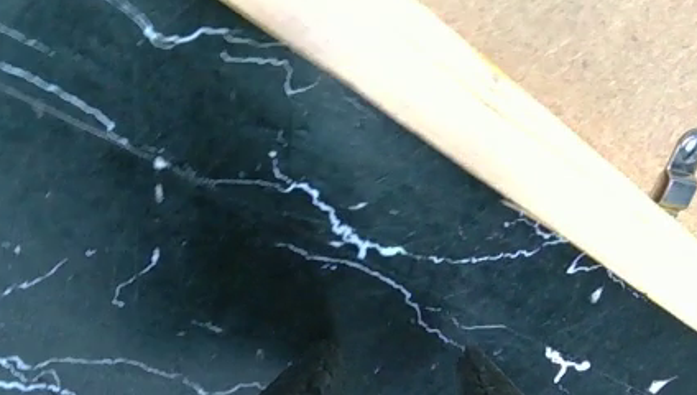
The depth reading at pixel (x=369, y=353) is 15.0 centimetres.
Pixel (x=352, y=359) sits 15.0 centimetres from the camera.
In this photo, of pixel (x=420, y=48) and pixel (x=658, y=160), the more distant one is pixel (x=658, y=160).
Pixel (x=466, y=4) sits 11.4 centimetres from the camera.
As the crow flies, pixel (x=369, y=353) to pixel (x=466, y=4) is 7.5 centimetres.
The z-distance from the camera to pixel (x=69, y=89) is 11.4 centimetres.
